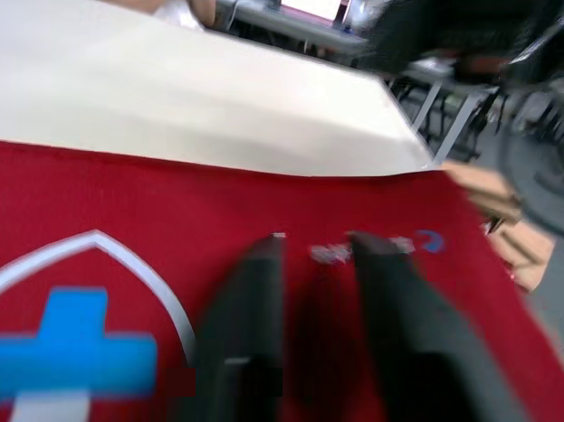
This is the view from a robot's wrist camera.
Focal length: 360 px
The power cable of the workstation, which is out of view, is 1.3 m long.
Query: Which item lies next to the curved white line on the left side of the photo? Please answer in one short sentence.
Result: A blue cross-shaped item lies next to the curved white line.
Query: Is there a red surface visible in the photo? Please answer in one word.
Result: Yes
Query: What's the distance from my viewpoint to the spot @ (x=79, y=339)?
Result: About 7.8 centimetres from the camera.
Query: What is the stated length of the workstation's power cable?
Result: 1.3 m
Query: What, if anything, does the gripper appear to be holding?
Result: The gripper does not appear to be holding anything.
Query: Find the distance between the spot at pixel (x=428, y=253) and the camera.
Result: It's roughly 12.2 centimetres from the lens.
